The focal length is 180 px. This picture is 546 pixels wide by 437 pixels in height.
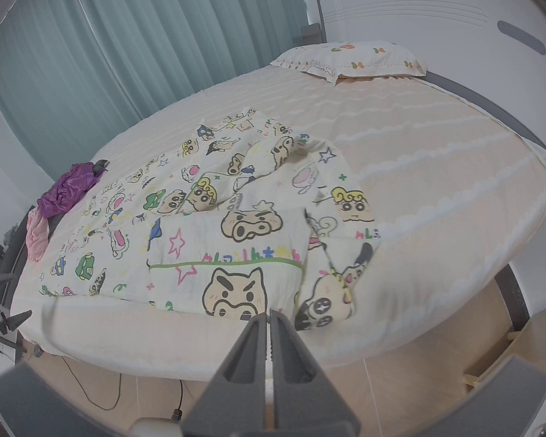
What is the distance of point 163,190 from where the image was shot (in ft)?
0.87

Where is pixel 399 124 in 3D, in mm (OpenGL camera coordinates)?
(214, 158, -241)

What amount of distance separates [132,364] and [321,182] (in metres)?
0.29

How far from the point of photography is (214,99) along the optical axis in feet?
2.08

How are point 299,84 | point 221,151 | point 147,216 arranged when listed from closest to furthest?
point 147,216, point 221,151, point 299,84

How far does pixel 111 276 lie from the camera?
0.16 meters

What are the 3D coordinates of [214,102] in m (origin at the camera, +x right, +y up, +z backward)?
(-0.225, 0.461, -0.599)

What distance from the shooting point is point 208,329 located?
0.12 metres

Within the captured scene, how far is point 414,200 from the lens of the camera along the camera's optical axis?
15.5 cm

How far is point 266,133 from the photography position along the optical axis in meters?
0.30

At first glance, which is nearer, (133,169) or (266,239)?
(266,239)

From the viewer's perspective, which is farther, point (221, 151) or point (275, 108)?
point (275, 108)

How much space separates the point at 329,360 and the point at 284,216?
0.383ft

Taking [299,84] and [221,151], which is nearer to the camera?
[221,151]

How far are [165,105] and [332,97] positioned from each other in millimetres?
1549

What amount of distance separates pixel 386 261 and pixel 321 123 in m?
0.25

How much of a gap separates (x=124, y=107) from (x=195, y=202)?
178.9 centimetres

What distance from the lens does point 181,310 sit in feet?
0.39

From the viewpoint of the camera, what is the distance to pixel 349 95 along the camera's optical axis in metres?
0.35

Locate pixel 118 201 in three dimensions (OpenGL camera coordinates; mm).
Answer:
(-332, 39, -300)

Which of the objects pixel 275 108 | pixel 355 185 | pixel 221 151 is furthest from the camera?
pixel 275 108

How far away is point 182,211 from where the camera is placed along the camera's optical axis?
0.19 m

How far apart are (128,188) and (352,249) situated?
1.431 ft
